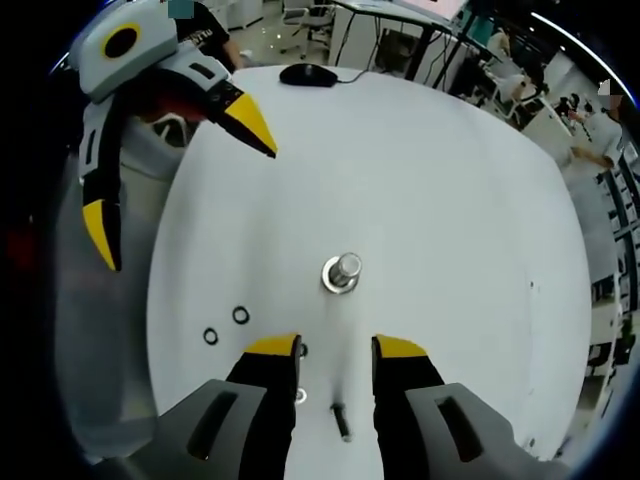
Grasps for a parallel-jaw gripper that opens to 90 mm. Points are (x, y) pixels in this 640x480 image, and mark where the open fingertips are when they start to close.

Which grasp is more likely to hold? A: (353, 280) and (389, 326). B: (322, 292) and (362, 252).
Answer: B

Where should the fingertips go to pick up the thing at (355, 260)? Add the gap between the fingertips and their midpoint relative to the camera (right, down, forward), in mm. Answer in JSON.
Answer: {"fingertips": [[324, 251], [360, 293]], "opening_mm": 48, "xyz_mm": [13, 24, 182]}

